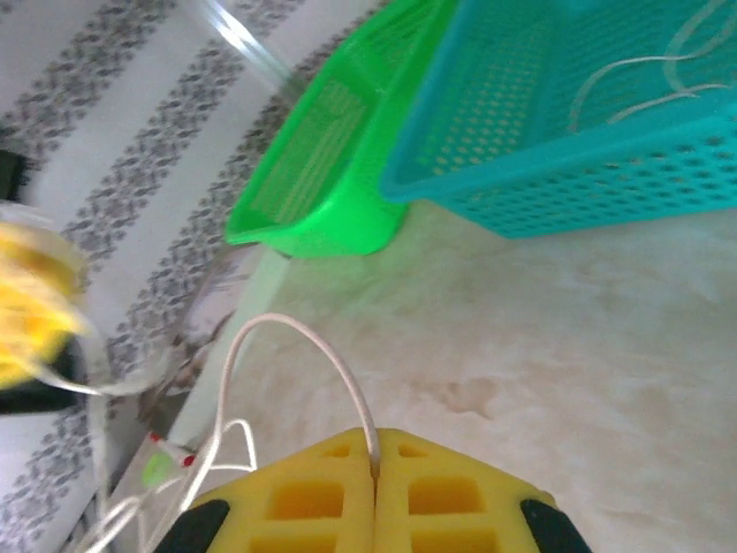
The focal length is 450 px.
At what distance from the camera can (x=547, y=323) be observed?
28.8 cm

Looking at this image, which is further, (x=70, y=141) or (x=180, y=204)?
(x=180, y=204)

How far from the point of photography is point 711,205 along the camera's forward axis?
24.1 cm

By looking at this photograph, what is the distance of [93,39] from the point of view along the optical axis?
25.84 inches

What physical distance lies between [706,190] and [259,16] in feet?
2.395

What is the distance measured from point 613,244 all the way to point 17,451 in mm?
756

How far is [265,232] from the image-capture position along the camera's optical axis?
45.5cm

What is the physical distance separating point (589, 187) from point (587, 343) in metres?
0.089

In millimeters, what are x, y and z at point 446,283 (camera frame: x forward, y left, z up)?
(375, -64, -2)

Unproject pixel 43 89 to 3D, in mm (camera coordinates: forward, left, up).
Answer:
(622, 452, 267)

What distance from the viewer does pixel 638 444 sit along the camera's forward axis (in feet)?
0.709

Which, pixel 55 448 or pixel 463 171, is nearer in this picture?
pixel 463 171

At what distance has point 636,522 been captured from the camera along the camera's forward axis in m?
0.200

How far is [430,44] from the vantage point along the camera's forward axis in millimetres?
443

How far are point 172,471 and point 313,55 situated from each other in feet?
2.181

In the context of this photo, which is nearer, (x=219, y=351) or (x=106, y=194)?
(x=219, y=351)

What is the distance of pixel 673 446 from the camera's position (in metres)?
0.206

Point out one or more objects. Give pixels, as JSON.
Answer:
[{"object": "cables", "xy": [279, 319]}, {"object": "green basket", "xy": [335, 173]}]
